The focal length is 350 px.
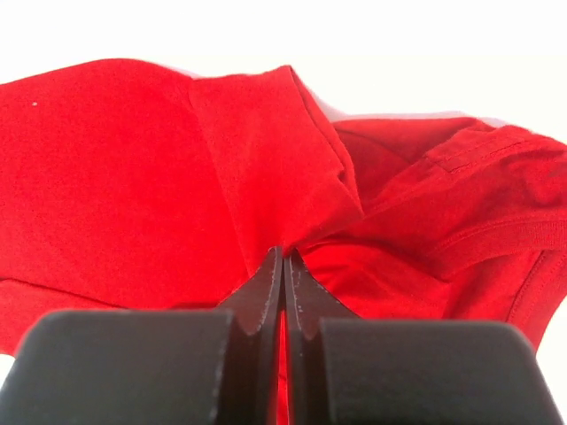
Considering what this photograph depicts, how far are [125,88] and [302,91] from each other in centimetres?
17.9

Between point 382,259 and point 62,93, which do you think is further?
point 62,93

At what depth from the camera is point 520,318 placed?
20.5 centimetres

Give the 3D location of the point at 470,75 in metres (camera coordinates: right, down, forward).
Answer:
(0.123, -0.094, 0.225)

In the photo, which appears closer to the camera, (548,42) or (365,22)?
(548,42)

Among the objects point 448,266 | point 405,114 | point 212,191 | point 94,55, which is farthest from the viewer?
point 94,55

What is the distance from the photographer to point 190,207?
0.990ft

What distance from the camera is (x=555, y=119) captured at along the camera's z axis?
213 mm

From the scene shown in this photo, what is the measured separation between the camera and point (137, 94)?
30.8 cm

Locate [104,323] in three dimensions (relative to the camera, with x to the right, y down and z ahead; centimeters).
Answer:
(-1.7, 1.0, 3.1)

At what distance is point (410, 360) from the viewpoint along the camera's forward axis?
0.095ft

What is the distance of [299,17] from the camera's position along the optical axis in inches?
10.30

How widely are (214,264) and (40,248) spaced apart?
0.248m

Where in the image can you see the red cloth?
[275, 199]

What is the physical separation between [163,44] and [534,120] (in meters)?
0.303

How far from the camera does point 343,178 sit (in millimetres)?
189

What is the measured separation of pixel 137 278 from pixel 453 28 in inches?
13.46

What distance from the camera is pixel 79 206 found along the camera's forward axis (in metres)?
0.354
